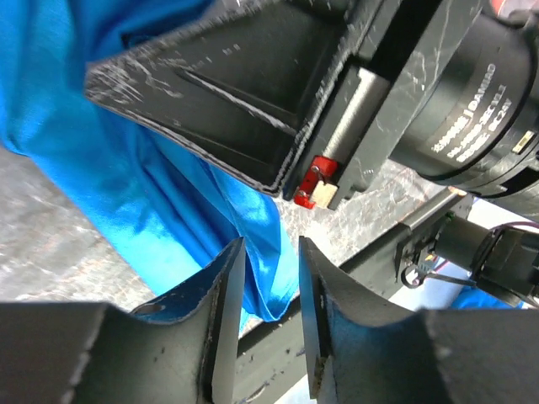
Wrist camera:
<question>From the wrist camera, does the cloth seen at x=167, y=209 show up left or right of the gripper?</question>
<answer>left</answer>
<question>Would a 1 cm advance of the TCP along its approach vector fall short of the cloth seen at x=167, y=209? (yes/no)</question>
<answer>yes</answer>
